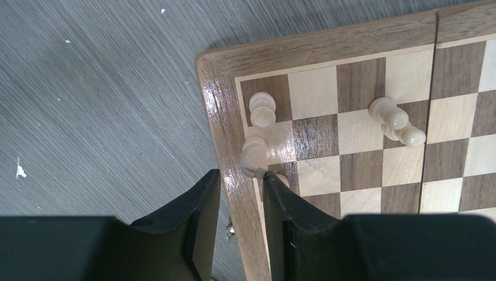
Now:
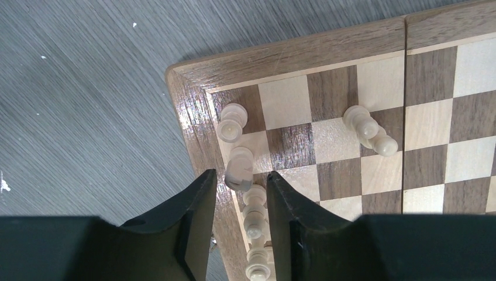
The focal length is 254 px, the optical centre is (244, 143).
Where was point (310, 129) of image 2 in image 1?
[336, 120]
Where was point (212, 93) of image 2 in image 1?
[241, 82]
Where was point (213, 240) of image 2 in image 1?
[231, 230]
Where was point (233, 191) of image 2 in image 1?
[255, 180]
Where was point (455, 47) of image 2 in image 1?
[484, 42]
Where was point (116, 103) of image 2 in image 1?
[139, 90]
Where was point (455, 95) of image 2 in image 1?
[480, 90]
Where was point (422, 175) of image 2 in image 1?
[441, 169]
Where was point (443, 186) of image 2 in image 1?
[461, 179]
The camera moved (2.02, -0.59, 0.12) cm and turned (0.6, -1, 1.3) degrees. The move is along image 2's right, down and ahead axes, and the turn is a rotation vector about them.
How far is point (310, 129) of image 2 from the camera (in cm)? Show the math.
Match in image 1: (336, 120)
Lens distortion: small
Without the rotation = (336, 120) rotated by (-0.6, 1, -1.3) degrees = (340, 120)
Disparity in x = 340 - 310 = 30 px
Pixels from centre = 340 - 244 = 96 px
Depth = (focal length × move right - pixels from centre × move ahead) / disparity = (254 × 2.02 - 96 × 0.12) / 30 = (513.08 - 11.52) / 30 = 501.56 / 30 = 16.7 cm
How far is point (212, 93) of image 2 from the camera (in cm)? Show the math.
Match in image 1: (241, 82)
Lens distortion: small
Without the rotation = (241, 82) rotated by (-0.6, 1, -1.3) degrees = (244, 85)
Disparity in x = 244 - 212 = 32 px
Pixels from centre = 244 - 244 = 0 px
Depth = (focal length × move right - pixels from centre × move ahead) / disparity = (254 × 2.02 - 0 × 0.12) / 32 = (513.08 - 0) / 32 = 513.08 / 32 = 16.0 cm
